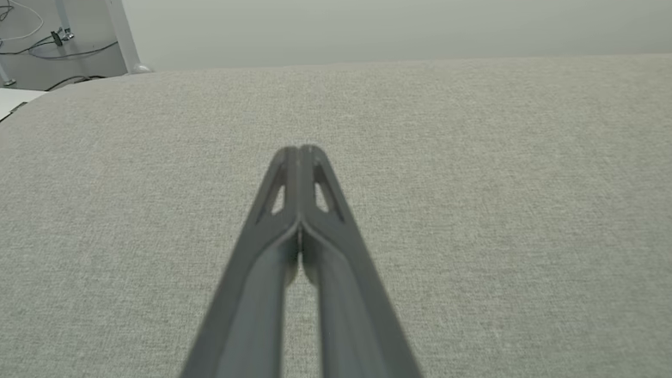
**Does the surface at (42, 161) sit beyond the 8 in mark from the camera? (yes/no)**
Yes

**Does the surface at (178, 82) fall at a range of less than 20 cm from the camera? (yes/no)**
No

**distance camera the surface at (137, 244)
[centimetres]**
Roughly 27 cm from the viewpoint.

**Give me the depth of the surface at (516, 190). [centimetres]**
30 cm or so.

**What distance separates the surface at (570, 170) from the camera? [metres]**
It's about 0.32 m away.

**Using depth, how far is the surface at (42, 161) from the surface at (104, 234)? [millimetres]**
About 129 mm, straight-line.

